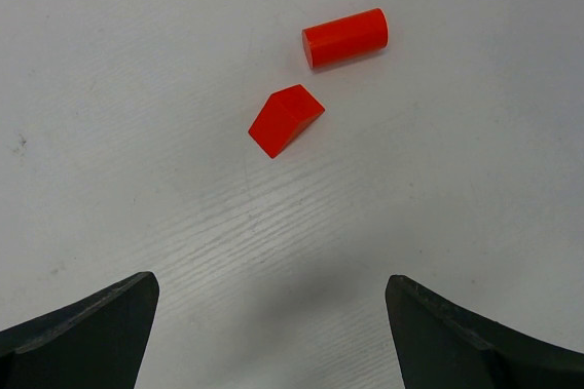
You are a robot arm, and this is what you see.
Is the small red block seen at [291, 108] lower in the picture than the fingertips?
No.

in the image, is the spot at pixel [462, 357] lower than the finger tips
Yes.

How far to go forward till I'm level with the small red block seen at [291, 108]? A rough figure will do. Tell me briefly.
Estimated 13 cm.

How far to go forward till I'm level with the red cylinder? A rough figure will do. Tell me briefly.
Estimated 17 cm.

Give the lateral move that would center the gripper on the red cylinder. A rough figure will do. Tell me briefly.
Probably 5 cm to the right.

